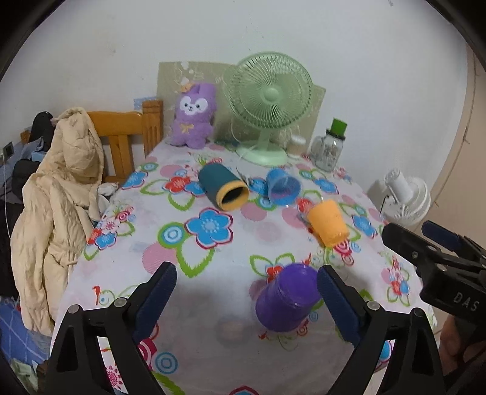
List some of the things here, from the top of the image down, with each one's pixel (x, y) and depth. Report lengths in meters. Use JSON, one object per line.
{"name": "green electric fan", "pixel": [269, 92], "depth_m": 0.365}
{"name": "purple plush toy", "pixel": [195, 108], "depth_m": 0.493}
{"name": "wooden chair", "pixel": [118, 127], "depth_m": 0.519}
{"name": "glass jar", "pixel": [328, 152], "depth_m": 0.560}
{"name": "blue plastic cup", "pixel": [283, 188], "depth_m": 0.427}
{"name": "orange cup", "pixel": [325, 218], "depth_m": 0.313}
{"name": "purple cup", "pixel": [283, 304], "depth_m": 0.165}

